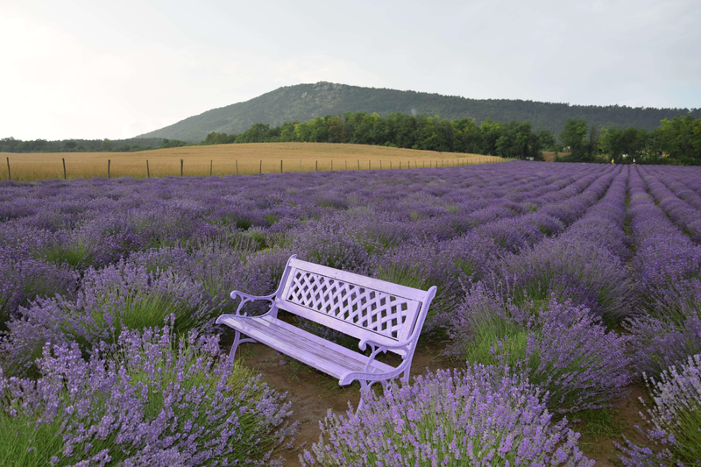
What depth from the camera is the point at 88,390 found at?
1.51 metres

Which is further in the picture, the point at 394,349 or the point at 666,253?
the point at 666,253

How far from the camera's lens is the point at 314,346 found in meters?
2.70

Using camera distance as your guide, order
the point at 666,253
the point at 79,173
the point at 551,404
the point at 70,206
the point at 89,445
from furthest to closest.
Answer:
1. the point at 79,173
2. the point at 70,206
3. the point at 666,253
4. the point at 551,404
5. the point at 89,445

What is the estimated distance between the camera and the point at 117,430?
1500 millimetres

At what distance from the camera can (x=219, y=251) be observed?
4.64 metres

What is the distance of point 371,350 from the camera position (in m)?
3.12

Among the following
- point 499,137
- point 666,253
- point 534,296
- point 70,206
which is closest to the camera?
point 534,296

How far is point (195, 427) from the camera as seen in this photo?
5.35 ft

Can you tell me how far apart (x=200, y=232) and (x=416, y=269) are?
3460 mm

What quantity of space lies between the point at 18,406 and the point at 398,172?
941 inches

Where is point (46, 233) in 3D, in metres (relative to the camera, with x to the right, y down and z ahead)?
(-3.53, 0.00, 4.54)

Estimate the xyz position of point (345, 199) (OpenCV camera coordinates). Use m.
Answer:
(-0.13, -0.91, 10.42)

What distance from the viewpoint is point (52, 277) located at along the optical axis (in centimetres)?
331

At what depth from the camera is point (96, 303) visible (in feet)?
8.56

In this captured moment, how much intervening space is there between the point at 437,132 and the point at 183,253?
7450 cm

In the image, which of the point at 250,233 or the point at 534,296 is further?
the point at 250,233

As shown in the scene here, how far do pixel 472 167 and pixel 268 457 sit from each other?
1360 inches

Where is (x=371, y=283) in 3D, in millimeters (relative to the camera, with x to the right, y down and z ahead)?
(144, 349, 2730)

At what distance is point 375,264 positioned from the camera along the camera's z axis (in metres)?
3.89

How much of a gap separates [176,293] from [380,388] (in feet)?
5.29

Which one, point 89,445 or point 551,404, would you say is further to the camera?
point 551,404

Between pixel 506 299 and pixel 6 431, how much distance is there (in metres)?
3.49
